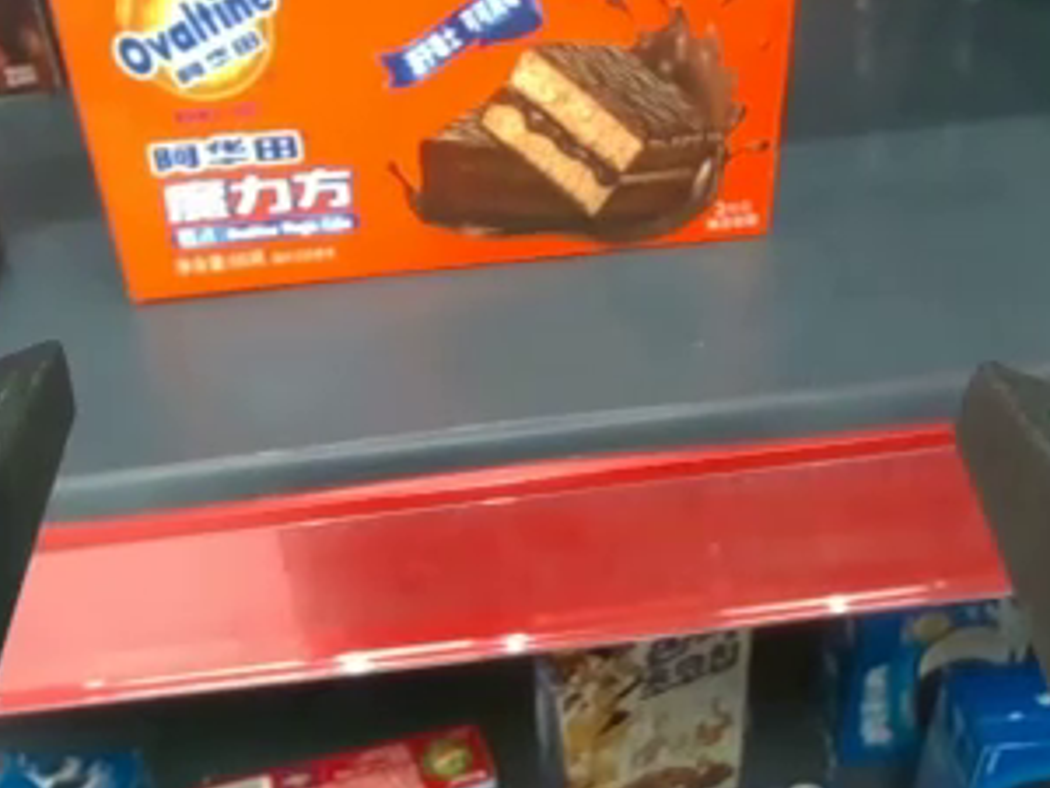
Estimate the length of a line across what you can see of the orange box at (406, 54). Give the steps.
Actual span ≈ 17.3 cm
Opposite edges: (75, 90), (792, 14)
Apparent span = √((792 - 75)² + (90 - 14)²) = 721 px
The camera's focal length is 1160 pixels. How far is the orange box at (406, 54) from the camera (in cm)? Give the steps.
Depth = focal length × actual span / apparent span = 1160 × 17.3 / 721 = 27.8 cm
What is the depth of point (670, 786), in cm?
64.6
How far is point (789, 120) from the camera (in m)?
0.376
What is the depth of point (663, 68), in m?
0.282
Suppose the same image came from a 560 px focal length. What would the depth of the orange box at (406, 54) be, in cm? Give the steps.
Depth = focal length × actual span / apparent span = 560 × 17.3 / 721 = 13.4 cm
